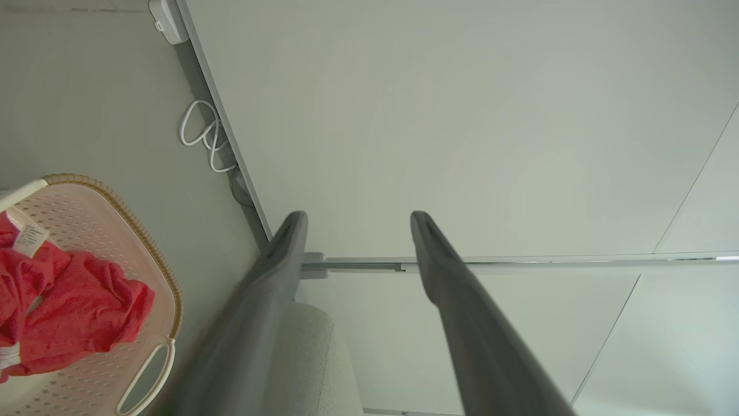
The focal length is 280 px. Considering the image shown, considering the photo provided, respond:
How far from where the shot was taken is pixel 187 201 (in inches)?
26.47

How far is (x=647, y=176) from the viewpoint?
686mm

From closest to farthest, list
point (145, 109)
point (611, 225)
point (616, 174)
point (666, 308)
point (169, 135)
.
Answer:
point (145, 109) → point (169, 135) → point (616, 174) → point (611, 225) → point (666, 308)

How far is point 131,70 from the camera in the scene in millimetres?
531

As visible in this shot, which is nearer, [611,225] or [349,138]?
[349,138]

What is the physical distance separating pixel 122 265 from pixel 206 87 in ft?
1.72

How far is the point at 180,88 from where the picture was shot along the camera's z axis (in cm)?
65.9

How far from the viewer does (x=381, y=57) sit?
603 millimetres

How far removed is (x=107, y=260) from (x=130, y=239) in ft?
0.15

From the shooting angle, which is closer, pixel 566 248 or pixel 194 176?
pixel 194 176

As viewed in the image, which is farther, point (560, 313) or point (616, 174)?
point (560, 313)

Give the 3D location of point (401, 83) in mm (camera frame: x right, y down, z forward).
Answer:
(70, -260, 630)

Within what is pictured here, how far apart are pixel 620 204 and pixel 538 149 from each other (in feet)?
0.99

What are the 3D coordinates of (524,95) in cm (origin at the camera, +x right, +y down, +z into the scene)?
(34.1, -23.2, 61.8)

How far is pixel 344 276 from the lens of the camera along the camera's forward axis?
3.289 feet

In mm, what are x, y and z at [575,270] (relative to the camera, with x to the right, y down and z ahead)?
(632, 217, 857)

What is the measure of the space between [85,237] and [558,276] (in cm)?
112.9

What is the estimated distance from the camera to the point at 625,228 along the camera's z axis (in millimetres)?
779

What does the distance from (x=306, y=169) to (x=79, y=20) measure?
50.7cm

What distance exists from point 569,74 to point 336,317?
1075 mm

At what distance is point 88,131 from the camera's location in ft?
1.48

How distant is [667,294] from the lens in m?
0.86

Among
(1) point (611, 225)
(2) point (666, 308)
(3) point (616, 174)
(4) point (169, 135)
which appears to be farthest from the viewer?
(2) point (666, 308)
